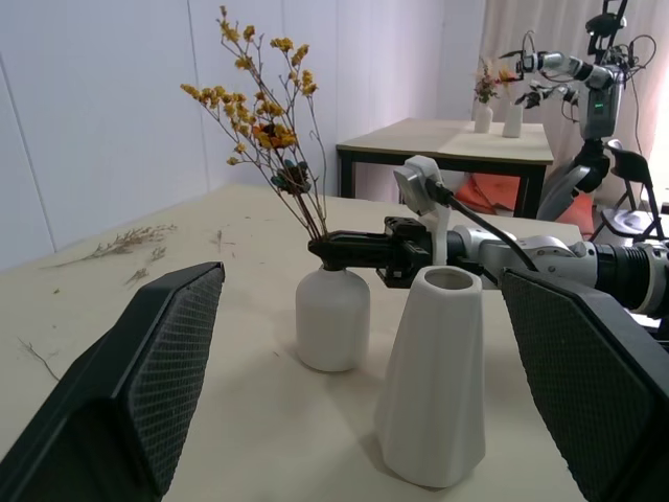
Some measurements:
Query: Any idea how wide the shorter rounded vase is? (Unit: centimeters)
Result: approx. 6.7 cm
Query: Give me the range from the camera to the shorter rounded vase. (Unit: centimeters)
Result: approx. 35.9 cm
